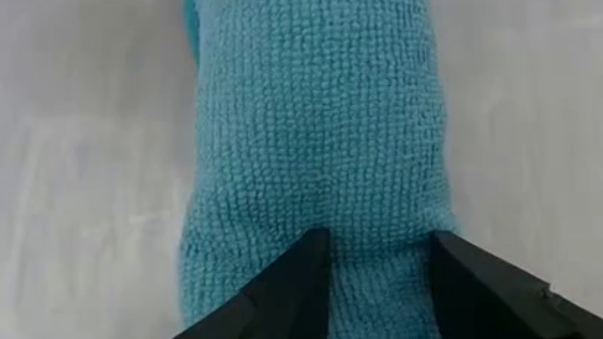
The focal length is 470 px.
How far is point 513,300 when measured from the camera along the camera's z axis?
69mm

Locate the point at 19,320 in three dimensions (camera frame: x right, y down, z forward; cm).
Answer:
(-7.9, 4.3, 13.8)

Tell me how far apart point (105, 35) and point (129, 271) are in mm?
80

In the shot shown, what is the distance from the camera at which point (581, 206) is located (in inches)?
5.16

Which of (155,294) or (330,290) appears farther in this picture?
(155,294)

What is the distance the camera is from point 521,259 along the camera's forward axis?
0.13 m

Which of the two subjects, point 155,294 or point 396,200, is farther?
point 155,294

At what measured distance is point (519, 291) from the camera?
0.07 meters

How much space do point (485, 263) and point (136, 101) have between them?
119 mm

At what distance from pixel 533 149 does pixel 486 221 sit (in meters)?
0.03

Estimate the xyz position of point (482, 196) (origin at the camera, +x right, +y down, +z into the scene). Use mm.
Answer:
(53, 8, 135)

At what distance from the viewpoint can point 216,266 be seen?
0.10 m

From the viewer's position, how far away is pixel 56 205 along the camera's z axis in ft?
0.48

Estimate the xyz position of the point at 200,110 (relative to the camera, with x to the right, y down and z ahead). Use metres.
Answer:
(-0.023, -0.014, 0.113)

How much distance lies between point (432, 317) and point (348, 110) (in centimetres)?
5.0

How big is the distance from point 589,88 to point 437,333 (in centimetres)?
9.5

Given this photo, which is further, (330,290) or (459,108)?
(459,108)

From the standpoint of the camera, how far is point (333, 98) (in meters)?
0.10

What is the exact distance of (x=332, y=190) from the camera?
10.1 centimetres

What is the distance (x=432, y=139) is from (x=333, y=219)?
0.03m

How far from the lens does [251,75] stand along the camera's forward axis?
10.6cm
